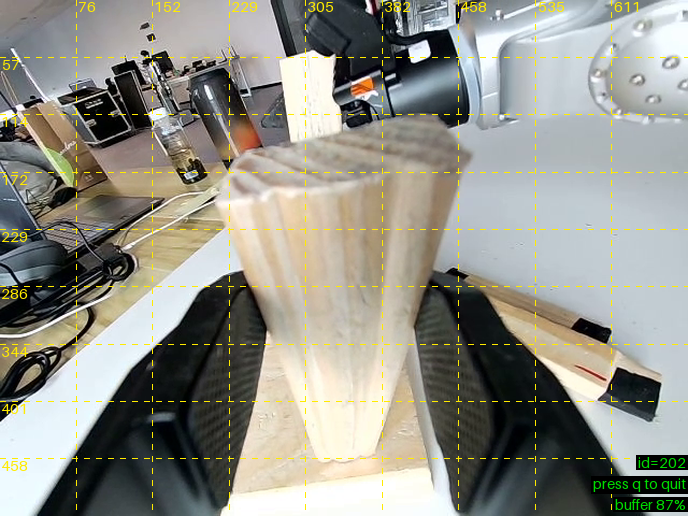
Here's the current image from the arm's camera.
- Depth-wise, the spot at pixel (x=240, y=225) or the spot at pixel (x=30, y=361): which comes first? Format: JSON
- {"estimate": "spot at pixel (x=240, y=225)"}
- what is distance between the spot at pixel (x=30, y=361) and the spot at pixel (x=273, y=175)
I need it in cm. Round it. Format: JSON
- {"estimate_cm": 49}
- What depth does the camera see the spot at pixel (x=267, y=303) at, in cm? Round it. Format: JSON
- {"estimate_cm": 8}
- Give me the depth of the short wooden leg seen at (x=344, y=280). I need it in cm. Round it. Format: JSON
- {"estimate_cm": 7}
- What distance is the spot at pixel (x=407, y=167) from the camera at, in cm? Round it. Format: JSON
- {"estimate_cm": 6}
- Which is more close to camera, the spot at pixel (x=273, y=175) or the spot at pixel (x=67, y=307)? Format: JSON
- {"estimate": "spot at pixel (x=273, y=175)"}
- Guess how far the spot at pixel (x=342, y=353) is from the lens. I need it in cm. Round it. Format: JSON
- {"estimate_cm": 9}
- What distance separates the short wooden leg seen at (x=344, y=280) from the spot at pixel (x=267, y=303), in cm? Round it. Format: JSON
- {"estimate_cm": 2}
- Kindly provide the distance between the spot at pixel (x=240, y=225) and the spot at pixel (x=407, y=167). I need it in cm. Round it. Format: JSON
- {"estimate_cm": 4}
